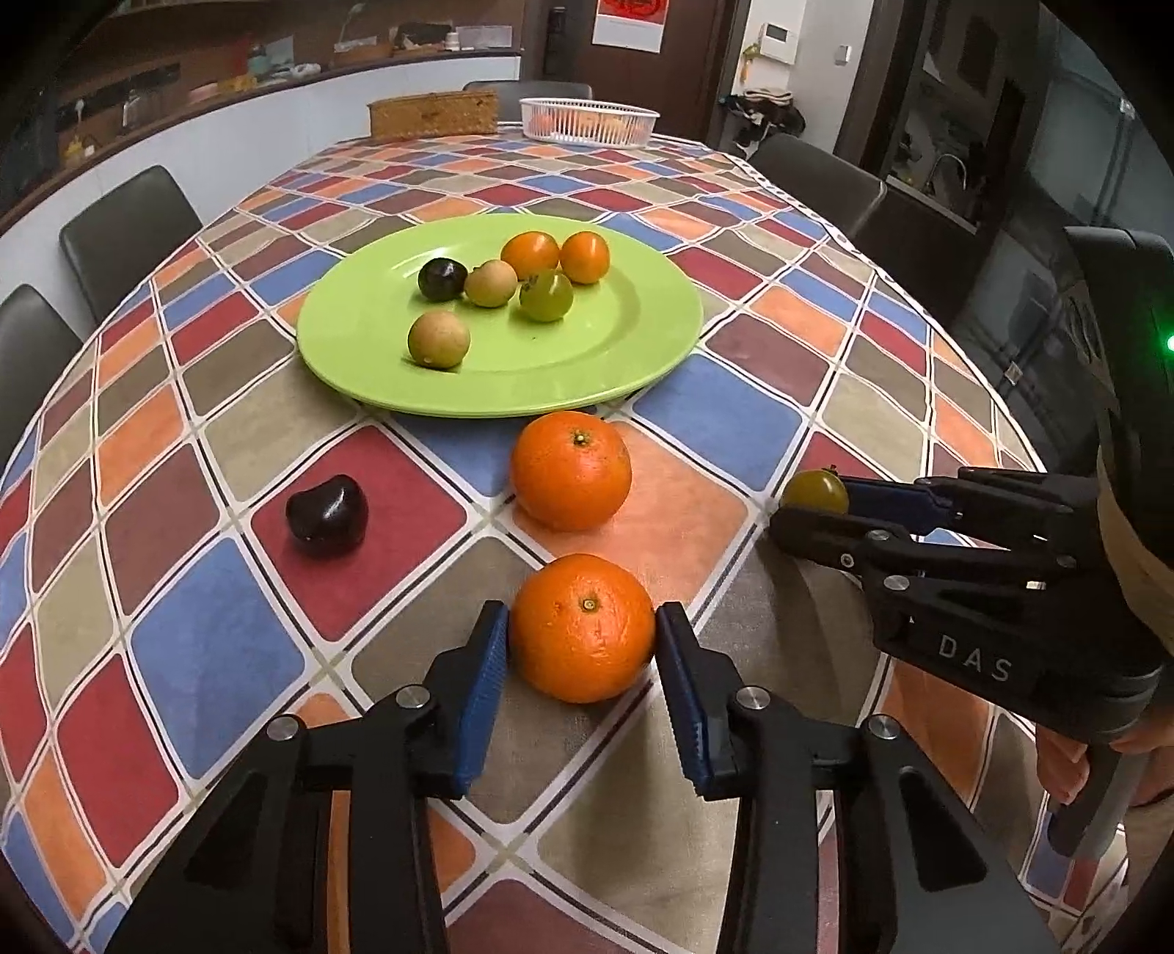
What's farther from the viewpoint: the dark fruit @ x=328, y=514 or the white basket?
Farther: the white basket
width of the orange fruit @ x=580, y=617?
Something like 1.5 in.
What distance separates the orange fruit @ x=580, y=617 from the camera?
Estimated at 4.1 in.
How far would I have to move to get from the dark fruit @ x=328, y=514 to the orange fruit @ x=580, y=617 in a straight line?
Approximately 3.4 in.
